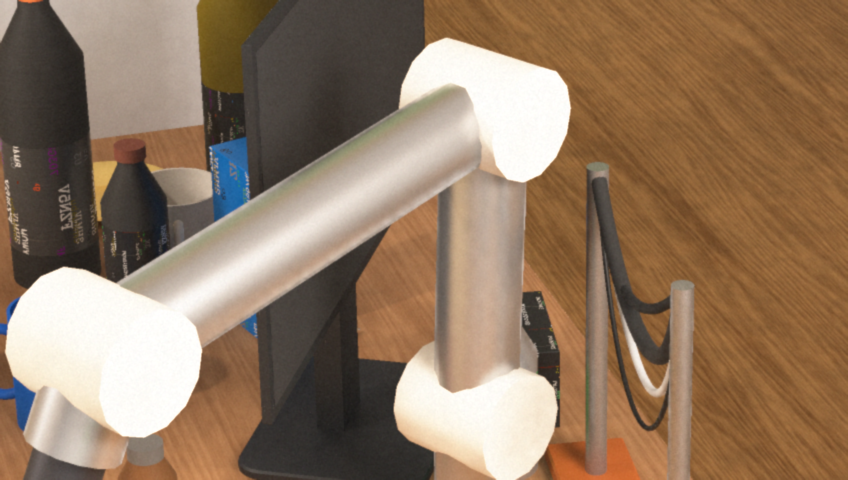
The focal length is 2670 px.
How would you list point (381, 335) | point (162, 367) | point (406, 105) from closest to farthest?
point (162, 367)
point (406, 105)
point (381, 335)

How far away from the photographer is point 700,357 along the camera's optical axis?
395.2cm

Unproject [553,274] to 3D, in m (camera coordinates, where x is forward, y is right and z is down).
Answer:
(4.213, 0.204, 0.054)

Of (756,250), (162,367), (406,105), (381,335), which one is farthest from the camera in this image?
(756,250)

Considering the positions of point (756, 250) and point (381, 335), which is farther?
point (756, 250)

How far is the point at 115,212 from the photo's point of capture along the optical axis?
2.500 m

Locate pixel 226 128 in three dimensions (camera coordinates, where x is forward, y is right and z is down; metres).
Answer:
(2.719, -0.201, -0.114)

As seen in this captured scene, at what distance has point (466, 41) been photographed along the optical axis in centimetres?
513.2

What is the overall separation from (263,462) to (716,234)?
2.115 m

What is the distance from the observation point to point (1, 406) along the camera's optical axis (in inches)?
96.04

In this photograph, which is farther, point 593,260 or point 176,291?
point 593,260

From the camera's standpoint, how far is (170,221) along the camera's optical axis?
8.476ft

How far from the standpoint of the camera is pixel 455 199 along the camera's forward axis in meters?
2.020

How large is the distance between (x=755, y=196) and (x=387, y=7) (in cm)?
219.7

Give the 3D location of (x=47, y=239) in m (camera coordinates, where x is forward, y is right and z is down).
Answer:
(2.623, -0.370, 0.000)

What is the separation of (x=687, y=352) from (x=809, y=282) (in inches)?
90.76

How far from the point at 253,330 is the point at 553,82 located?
64.6 centimetres

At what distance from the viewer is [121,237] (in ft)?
8.232

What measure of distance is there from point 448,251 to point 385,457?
13.23 inches

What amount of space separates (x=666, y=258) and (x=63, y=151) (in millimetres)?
1825

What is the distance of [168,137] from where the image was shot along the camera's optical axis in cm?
299.3

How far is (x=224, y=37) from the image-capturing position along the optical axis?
2675 millimetres

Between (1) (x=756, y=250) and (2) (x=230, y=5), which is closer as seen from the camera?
(2) (x=230, y=5)
